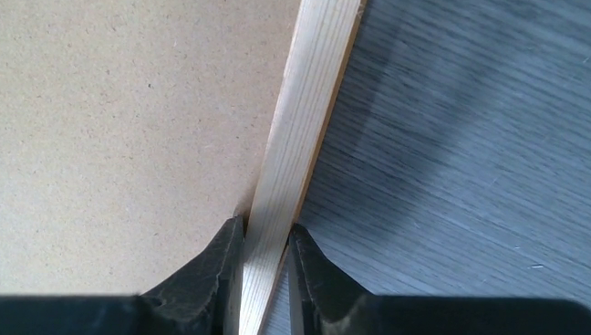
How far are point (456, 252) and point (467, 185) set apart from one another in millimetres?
27

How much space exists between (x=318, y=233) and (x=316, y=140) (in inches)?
1.58

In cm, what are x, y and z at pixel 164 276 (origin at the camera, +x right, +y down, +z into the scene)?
(-6.2, 5.1, 18.0)

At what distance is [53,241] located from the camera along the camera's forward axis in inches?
7.38

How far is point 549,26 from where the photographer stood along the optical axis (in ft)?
0.358

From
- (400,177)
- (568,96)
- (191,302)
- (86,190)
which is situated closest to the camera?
(191,302)

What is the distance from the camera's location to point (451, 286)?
150mm

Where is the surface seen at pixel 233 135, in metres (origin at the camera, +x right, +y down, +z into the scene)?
(-0.022, -0.011, 0.141)

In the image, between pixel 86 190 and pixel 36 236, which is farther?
pixel 36 236

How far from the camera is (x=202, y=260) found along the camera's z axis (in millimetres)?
102

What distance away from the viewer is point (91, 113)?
14.9cm

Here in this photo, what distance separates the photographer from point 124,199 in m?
0.164

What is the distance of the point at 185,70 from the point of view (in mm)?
134

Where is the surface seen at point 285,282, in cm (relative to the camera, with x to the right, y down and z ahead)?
(-0.4, 5.0, 17.0)

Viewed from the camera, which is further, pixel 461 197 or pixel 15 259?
pixel 15 259

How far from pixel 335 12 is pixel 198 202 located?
87mm

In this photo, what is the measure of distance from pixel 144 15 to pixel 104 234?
0.102 metres

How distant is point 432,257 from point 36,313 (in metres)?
0.137

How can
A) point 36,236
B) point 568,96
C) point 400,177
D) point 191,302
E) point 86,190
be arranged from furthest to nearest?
1. point 36,236
2. point 86,190
3. point 400,177
4. point 568,96
5. point 191,302

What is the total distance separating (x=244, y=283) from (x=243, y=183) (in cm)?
4.8

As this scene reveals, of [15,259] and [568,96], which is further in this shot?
[15,259]

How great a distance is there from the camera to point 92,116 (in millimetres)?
150

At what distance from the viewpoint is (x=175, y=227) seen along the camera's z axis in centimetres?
16.5
